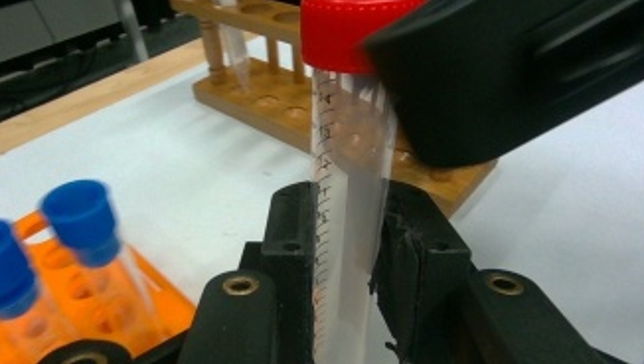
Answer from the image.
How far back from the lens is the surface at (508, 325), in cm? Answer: 6
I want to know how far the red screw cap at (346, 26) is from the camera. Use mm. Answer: 58
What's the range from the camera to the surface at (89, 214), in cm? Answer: 10
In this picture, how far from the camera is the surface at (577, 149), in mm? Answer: 303
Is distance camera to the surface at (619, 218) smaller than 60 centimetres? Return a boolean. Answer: True
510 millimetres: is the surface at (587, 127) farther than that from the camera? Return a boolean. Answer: False
